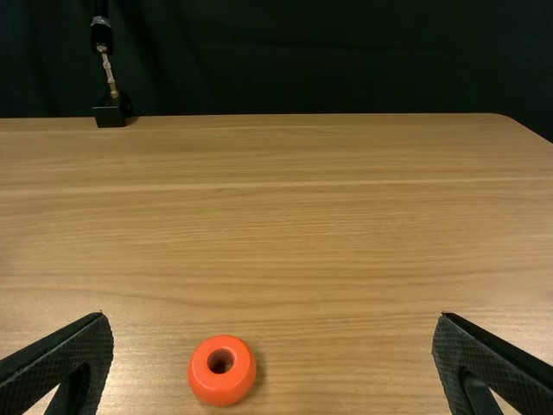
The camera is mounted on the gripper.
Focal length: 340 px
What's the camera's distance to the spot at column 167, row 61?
0.659 m
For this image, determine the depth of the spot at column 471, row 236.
0.341 m
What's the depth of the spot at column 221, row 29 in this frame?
0.625 m
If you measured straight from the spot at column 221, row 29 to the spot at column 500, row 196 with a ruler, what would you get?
0.539 m
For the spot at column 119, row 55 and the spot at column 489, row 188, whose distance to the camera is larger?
The spot at column 119, row 55
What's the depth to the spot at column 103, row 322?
0.091 m
